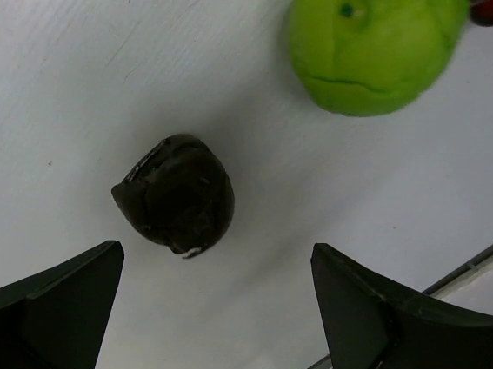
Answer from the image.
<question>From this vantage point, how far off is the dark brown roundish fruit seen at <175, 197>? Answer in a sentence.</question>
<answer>The dark brown roundish fruit seen at <175, 197> sits 15.9 centimetres from the camera.</answer>
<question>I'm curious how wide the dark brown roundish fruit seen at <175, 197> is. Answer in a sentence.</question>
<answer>The width across the dark brown roundish fruit seen at <175, 197> works out to 5.7 centimetres.</answer>
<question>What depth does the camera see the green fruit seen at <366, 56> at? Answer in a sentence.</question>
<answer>The z-distance from the camera to the green fruit seen at <366, 56> is 12.0 centimetres.</answer>
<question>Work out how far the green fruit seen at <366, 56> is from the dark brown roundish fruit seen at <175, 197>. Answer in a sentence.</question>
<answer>distance from the green fruit seen at <366, 56> to the dark brown roundish fruit seen at <175, 197> is roughly 9.6 centimetres</answer>
